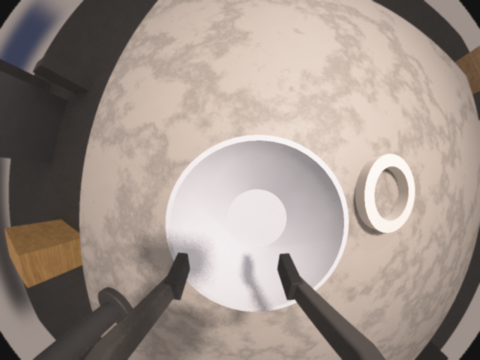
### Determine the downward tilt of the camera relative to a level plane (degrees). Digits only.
85

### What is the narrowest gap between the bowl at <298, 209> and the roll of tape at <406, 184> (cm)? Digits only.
7.1

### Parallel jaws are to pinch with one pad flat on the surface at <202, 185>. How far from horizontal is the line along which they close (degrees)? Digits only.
31

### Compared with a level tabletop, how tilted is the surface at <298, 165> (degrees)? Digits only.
61

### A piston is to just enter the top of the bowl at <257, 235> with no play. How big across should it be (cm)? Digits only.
15.8

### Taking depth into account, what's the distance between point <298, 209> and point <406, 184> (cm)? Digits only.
18.2

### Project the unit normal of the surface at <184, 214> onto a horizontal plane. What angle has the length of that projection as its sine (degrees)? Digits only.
62

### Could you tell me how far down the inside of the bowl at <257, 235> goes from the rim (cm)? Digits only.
6.9

